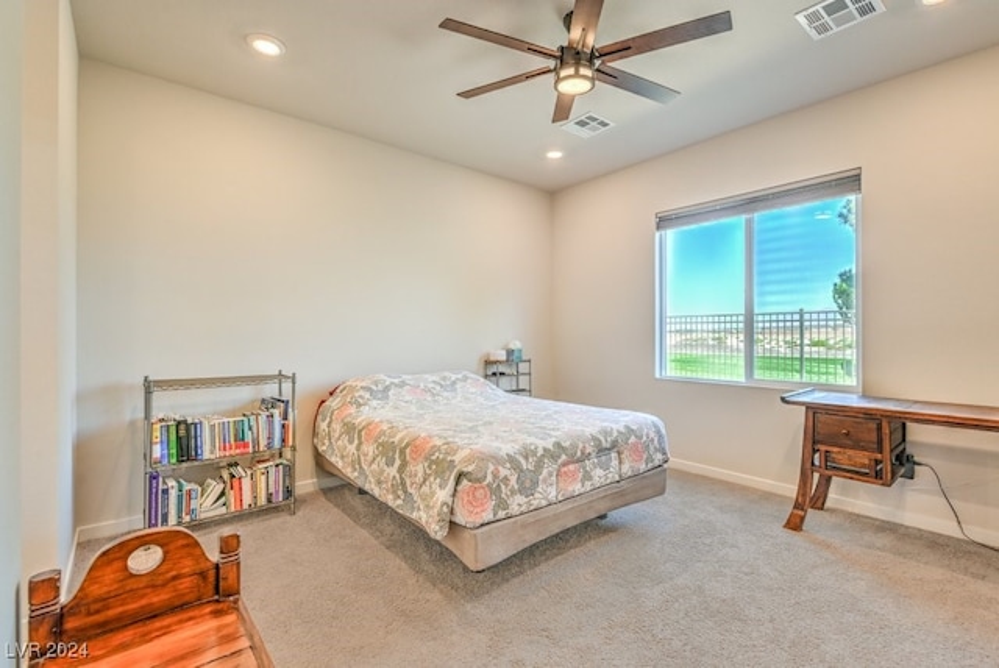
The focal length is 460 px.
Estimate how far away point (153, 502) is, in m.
2.623
